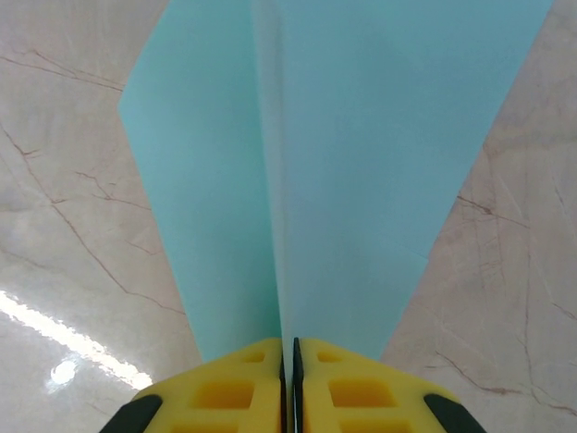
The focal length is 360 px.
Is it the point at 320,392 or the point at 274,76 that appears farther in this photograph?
the point at 274,76

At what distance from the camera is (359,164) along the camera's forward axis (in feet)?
0.338

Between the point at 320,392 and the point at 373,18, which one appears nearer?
the point at 320,392

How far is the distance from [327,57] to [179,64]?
4.1cm

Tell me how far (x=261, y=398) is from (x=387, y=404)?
0.023 m

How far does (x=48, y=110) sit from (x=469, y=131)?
4.63 inches

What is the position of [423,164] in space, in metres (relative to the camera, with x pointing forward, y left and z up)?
(0.105, -0.039, 0.015)

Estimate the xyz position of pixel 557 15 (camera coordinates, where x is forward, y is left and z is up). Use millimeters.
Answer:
(110, -81, 60)

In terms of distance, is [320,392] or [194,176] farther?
[194,176]

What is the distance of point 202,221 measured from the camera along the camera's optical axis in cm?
9.9

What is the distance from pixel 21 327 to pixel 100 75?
2.76 inches

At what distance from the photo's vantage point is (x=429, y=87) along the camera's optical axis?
0.105 m

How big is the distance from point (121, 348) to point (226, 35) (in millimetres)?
90

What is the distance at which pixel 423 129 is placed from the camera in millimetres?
105

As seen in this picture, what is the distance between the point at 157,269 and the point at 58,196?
3.2cm

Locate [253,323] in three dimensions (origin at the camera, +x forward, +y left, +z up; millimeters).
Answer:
(101, 10, -30)

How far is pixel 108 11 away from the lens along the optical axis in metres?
0.097

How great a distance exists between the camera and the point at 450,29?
0.346 feet

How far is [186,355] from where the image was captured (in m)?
0.099

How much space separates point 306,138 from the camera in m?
0.102

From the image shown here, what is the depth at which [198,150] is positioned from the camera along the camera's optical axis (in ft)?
0.326
